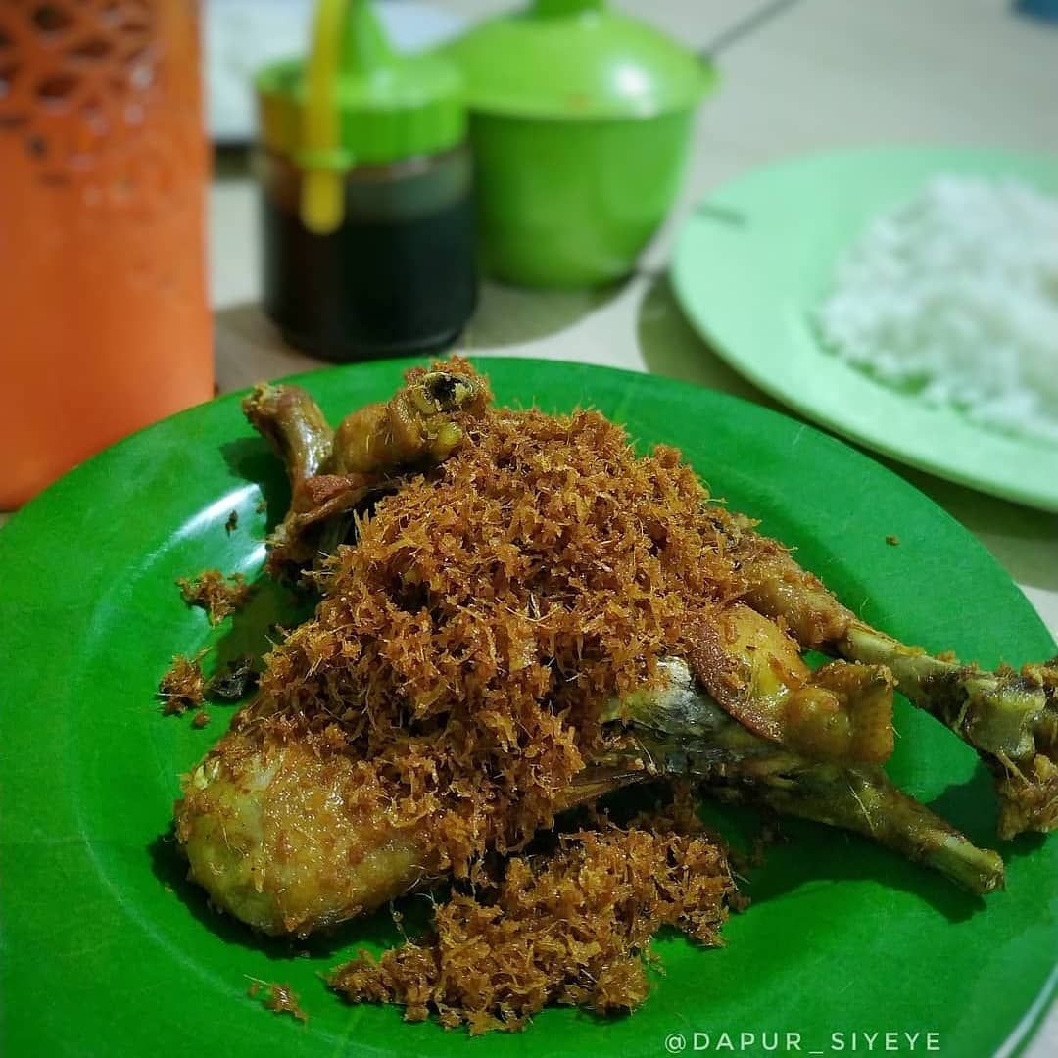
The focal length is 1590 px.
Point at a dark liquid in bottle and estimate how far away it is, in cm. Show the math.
Pixel: (370, 280)
Edges: (264, 287), (476, 276)
Span in pixels = sqrt((476 - 264)^2 + (287 - 276)^2) = 212 px
Real span: about 6.3 cm
Distance from the camera = focal length * real span / span in pixels = 1590 * 6.3 / 212 = 47.2 cm
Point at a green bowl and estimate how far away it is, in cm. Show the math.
Pixel: (573, 193)
Edges: (480, 226), (686, 155)
Span in pixels = sqrt((686 - 480)^2 + (226 - 155)^2) = 218 px
Real span: about 7.1 cm
Distance from the camera = focal length * real span / span in pixels = 1590 * 7.1 / 218 = 51.8 cm
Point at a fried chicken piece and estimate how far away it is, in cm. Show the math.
Pixel: (309, 828)
Edges: (179, 831), (639, 777)
Span in pixels = sqrt((639 - 179)^2 + (831 - 777)^2) = 463 px
Real span: about 9.6 cm
Distance from the camera = focal length * real span / span in pixels = 1590 * 9.6 / 463 = 33.0 cm
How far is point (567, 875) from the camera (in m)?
0.336
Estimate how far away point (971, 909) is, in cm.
32.0
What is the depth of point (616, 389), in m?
0.438
